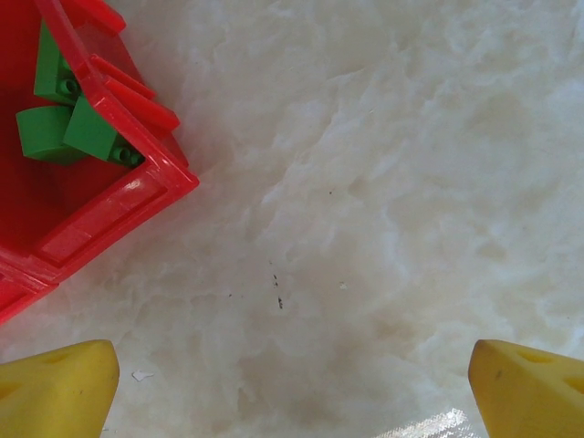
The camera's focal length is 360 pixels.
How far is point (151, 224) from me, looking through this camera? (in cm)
The depth is 24.7 cm.
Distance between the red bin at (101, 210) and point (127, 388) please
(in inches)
Around 5.0 in, point to point.
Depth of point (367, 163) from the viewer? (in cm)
Maybe 20.9 cm.
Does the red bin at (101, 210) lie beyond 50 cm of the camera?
no
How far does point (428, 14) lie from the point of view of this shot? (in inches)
Somewhere near 8.0 in.
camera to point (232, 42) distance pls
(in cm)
Roughly 23.7 cm from the viewpoint.
